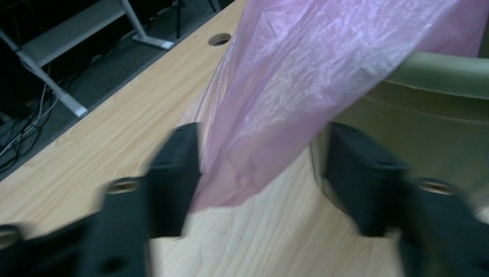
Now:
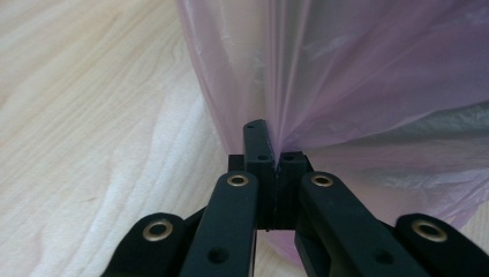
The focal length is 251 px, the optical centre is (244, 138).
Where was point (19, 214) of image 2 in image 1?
[189, 239]
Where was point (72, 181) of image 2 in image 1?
[213, 221]
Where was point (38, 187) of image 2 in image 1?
[196, 224]
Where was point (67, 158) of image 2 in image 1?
[209, 208]
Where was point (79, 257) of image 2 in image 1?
[221, 265]
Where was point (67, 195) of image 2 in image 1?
[211, 229]
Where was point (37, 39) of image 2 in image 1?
hidden
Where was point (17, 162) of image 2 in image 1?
hidden
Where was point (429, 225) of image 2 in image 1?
on the gripper
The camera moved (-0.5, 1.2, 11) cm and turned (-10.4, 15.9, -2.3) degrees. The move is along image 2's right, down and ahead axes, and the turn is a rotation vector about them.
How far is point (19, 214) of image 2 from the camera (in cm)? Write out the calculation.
In image 1: (189, 239)
Lens distortion: small
Corrected for the turn = (189, 239) rotated by (10.4, -15.9, 2.3) degrees = (111, 193)
Parallax in x = 111 − 19 = 92 px
Pixels from centre = 111 − 244 = -133 px
Depth = (focal length × move right − pixels from centre × move ahead) / parallax = (251 × (-0.5) − (-133) × 11) / 92 = (-125.5 − (-1463)) / 92 = 1337.5 / 92 = 14.5 cm
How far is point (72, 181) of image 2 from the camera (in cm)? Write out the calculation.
In image 1: (213, 221)
Lens distortion: small
Corrected for the turn = (213, 221) rotated by (10.4, -15.9, 2.3) degrees = (138, 174)
Parallax in x = 138 − 72 = 66 px
Pixels from centre = 138 − 244 = -106 px
Depth = (focal length × move right − pixels from centre × move ahead) / parallax = (251 × (-0.5) − (-106) × 11) / 66 = (-125.5 − (-1166)) / 66 = 1040.5 / 66 = 15.8 cm
